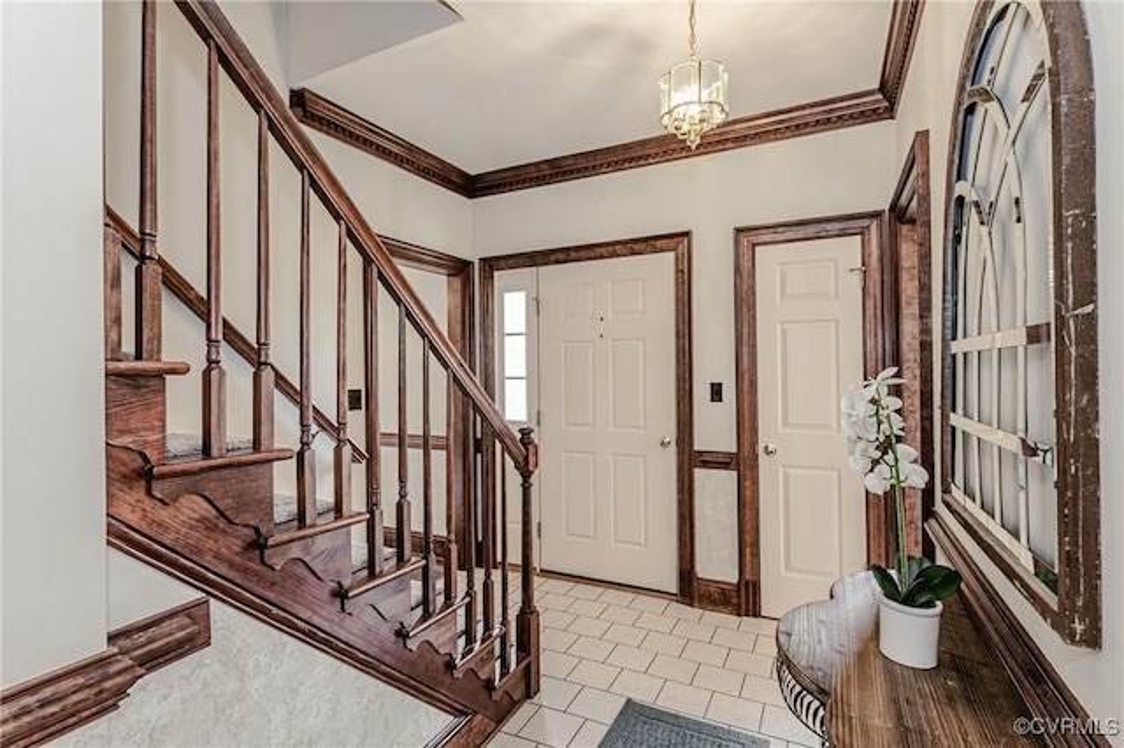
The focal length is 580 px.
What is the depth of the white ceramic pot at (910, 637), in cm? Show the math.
Edges: (880, 596), (935, 667)
Physical span ≈ 16.1 cm
Span in pixels = √((935 - 880)² + (667 - 596)²) = 90 px
Depth = focal length × physical span / span in pixels = 580 × 16.1 / 90 = 103.8 cm
